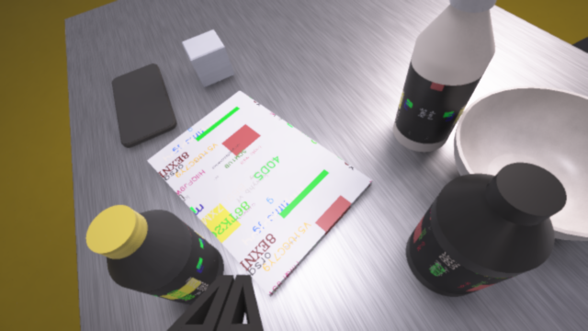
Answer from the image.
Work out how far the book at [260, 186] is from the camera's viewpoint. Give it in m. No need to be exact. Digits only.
0.30
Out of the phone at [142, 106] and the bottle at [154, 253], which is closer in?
bottle
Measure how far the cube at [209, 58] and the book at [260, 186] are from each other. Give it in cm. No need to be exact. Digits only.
20
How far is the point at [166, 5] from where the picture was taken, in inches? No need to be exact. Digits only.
22
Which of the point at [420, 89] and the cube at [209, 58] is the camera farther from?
cube at [209, 58]
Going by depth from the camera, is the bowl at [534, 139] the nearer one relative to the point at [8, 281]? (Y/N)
Y
